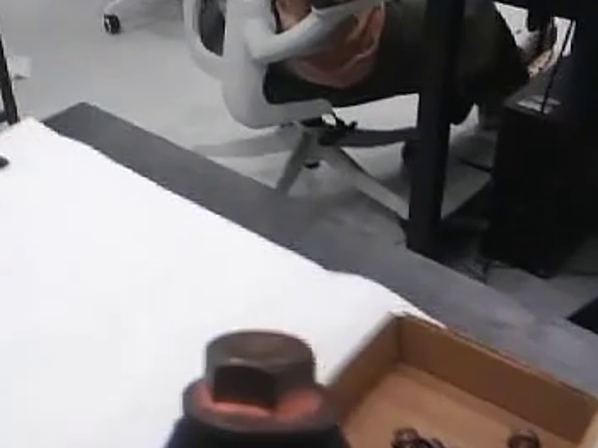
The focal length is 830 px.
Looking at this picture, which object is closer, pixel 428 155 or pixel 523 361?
pixel 523 361

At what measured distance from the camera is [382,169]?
2075 mm

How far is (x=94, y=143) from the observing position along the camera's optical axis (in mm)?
883

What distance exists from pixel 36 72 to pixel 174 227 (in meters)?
2.078

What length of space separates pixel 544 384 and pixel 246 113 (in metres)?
1.133

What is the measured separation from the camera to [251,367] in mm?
106

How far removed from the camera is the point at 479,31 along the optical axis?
186.9 cm

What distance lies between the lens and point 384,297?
668 millimetres

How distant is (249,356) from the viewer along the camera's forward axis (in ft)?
0.353

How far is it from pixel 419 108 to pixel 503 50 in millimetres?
477

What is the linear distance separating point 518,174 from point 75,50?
1654 mm

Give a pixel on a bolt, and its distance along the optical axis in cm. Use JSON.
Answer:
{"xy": [258, 375], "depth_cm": 10.5}

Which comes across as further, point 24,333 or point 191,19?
point 191,19

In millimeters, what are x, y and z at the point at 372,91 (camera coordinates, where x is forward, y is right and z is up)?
(1674, 144, 262)

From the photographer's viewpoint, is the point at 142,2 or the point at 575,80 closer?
the point at 575,80

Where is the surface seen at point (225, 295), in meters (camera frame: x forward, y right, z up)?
(0.680, -0.060, -0.058)

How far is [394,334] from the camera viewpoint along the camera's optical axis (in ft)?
1.978

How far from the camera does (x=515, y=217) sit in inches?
70.38
